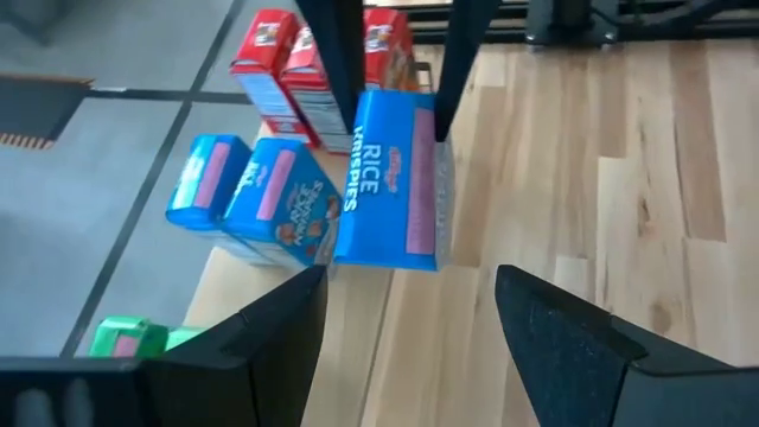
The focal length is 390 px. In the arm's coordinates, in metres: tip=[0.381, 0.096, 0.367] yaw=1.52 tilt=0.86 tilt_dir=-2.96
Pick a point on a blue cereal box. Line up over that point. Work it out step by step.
Blue cereal box: pixel (394, 235)
Spot straight below the gripper: (477, 382)
Offset right in the image ~ -0.012 m
Offset up in the image ~ 0.026 m
Image right, in the arm's axes = (cos(yaw), sin(yaw)) = (cos(1.52), sin(1.52)) = (0.051, 0.999)
Image up, in the arm's axes = (-sin(yaw), cos(yaw)) = (-0.999, 0.051)
Move = offset right * image right + offset up * image up = -0.012 * (0.051, 0.999) + 0.026 * (-0.999, 0.051) = (-0.027, -0.011) m
New position = tip + move = (0.381, 0.096) + (-0.027, -0.011) = (0.354, 0.085) m
Distance to move = sqrt((-0.027)**2 + (-0.011)**2) = 0.029 m
Lined up to begin with (within 0.02 m)? 0.029 >= 0.02, so no
